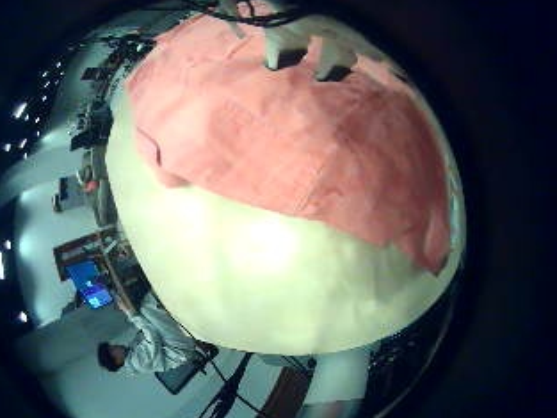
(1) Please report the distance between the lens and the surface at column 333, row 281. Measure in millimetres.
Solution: 116 mm
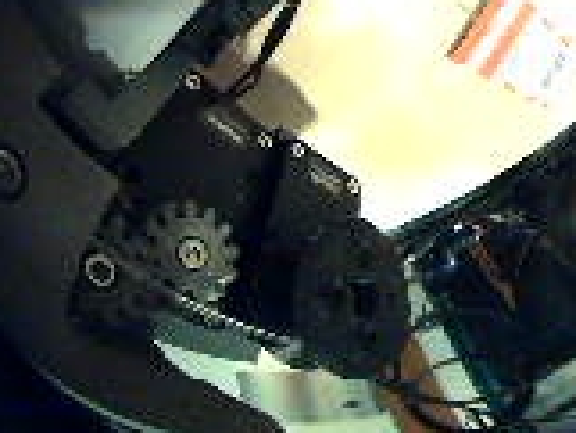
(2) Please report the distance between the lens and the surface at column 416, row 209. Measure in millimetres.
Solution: 166 mm
